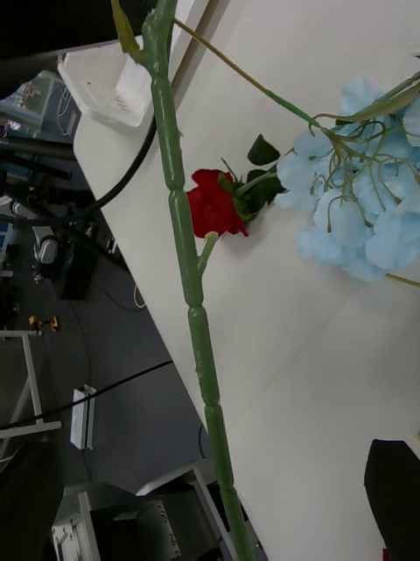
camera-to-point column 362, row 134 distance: 0.26 m.
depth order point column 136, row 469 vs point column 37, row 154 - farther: Point column 136, row 469.
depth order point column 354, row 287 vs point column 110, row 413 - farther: Point column 110, row 413.
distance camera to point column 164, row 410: 1.73 m.
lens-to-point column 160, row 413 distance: 1.75 m.
